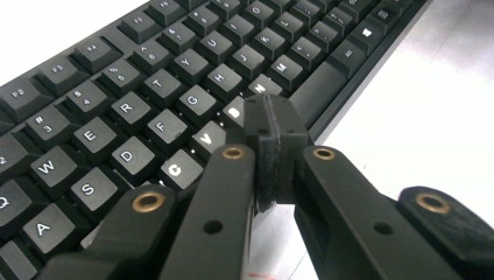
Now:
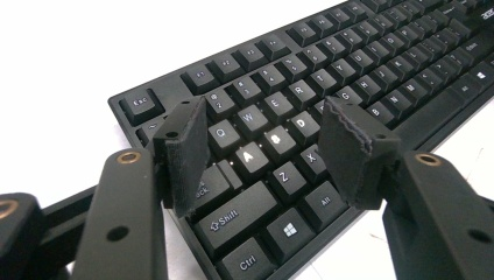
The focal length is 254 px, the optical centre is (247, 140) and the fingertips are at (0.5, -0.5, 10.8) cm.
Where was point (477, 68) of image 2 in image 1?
[362, 24]
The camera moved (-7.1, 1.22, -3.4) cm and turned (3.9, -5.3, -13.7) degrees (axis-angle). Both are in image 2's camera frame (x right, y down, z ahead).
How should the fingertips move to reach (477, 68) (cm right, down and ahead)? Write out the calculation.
In image 1: (362, 24)
Lens distortion: small
Corrected for the turn = (362, 24) rotated by (-3.9, 5.3, 13.7) degrees = (411, 73)
Disparity in x = 411 - 477 = -66 px
Pixels from centre = 411 - 247 = 164 px
Depth = (focal length * move right - pixels from centre * move ahead) / disparity = (254 * (-7.1) - 164 * (-3.4)) / (-66) = (-1803.4 - (-557.6)) / (-66) = -1245.8 / (-66) = 18.9 cm
Right of the camera: about 17.3 cm
Down from the camera: about -5.4 cm
From the fingertips = (right, down, depth) - fingertips = (17.3, -5.4, 18.9) - (0.5, -0.5, 10.8) = (16.8, -4.9, 8.1) cm
Between the fingers? no
